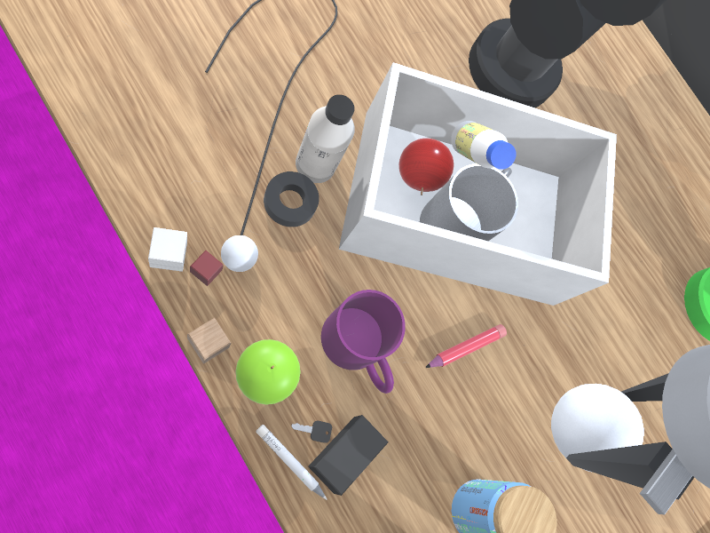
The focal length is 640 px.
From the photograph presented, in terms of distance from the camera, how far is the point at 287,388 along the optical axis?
680 millimetres

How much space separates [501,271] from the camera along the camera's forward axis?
2.515ft

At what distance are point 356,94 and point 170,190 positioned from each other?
28.4cm

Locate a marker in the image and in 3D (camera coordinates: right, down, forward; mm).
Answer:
(468, 346), at (140, 99, 786)

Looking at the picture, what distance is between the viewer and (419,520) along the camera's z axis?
0.729 meters

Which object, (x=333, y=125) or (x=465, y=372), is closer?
(x=333, y=125)

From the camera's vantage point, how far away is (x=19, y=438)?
4.531 ft

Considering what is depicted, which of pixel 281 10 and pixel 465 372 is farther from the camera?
pixel 281 10

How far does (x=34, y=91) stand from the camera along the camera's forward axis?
1.603 metres

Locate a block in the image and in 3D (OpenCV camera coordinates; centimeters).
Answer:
[348, 455], at (-0.7, 20.4, 68.9)

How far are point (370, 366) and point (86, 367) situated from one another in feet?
3.153

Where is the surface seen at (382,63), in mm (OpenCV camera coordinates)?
(38, -284, 891)

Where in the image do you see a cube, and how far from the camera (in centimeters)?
(168, 249), 70.7 centimeters

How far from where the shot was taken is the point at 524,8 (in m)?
0.783

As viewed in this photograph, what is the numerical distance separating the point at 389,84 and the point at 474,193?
0.184 meters

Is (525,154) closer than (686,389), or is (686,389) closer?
(686,389)

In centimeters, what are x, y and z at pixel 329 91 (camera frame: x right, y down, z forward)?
(-3.4, -23.5, 85.7)

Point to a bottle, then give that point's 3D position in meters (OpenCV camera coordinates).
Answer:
(483,146), at (0.144, -0.136, 0.717)

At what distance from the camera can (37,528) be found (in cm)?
134.3

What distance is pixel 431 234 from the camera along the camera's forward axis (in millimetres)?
700

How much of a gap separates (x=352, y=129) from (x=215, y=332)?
0.275 metres
